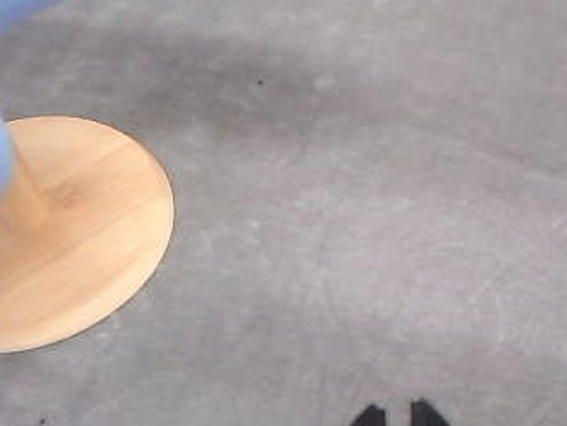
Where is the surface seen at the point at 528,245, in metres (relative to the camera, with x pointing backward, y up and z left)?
(-0.429, -0.017, -0.134)

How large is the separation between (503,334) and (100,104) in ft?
0.931

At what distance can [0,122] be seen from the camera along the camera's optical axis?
0.314 m

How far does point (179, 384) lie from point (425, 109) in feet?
0.731

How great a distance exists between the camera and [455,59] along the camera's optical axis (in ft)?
1.704

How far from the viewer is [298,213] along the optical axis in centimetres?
45.7

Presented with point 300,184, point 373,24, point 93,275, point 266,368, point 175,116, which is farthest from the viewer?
point 373,24

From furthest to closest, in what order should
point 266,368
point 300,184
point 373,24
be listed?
1. point 373,24
2. point 300,184
3. point 266,368

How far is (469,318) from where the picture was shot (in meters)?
0.406

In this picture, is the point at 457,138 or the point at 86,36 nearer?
the point at 457,138

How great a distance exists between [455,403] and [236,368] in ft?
0.358

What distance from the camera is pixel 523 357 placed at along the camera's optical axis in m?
0.390

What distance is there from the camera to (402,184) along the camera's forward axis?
0.462 metres

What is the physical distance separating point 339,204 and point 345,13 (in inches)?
6.44

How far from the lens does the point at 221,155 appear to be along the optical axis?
19.17 inches

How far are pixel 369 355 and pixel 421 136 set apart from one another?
15.1 centimetres

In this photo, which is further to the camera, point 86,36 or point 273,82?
point 86,36

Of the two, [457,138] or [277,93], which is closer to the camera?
[457,138]

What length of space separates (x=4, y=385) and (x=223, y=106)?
0.205 m

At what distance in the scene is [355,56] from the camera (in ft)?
1.735

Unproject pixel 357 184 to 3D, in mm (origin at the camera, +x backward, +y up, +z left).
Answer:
(-465, 17, -42)

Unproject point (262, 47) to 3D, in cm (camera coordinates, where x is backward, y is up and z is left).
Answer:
(-54.0, 10.9, 1.3)

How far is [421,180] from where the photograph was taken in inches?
18.21
